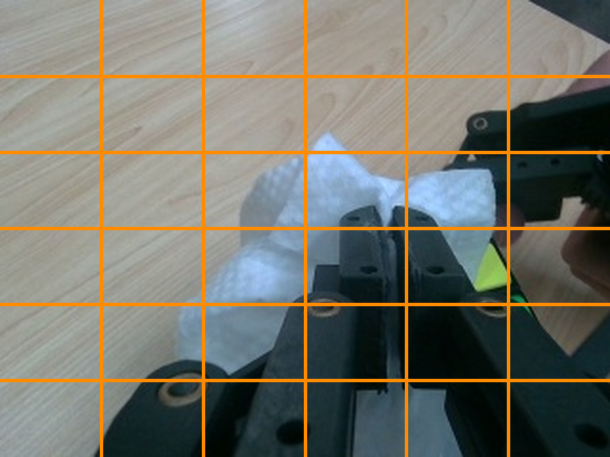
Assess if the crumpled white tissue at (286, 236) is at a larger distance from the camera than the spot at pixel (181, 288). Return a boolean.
False
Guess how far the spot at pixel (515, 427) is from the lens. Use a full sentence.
From where the picture was taken, the spot at pixel (515, 427) is about 1.9 inches away.
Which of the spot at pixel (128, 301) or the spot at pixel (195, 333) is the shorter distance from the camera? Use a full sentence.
In the depth comparison of the spot at pixel (128, 301) and the spot at pixel (195, 333), the closer one is the spot at pixel (195, 333).
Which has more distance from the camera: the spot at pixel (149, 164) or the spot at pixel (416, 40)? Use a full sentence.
As for the spot at pixel (416, 40) and the spot at pixel (149, 164), the farther away is the spot at pixel (416, 40).
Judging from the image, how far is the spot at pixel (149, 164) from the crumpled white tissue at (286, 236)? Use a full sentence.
Between the spot at pixel (149, 164) and the crumpled white tissue at (286, 236), the distance is 6.7 inches.
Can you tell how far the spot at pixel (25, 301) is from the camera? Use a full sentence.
Looking through the camera, the spot at pixel (25, 301) is about 8.0 inches away.
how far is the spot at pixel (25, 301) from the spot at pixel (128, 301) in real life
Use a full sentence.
The spot at pixel (25, 301) lies at a distance from the spot at pixel (128, 301) of about 1.8 inches.
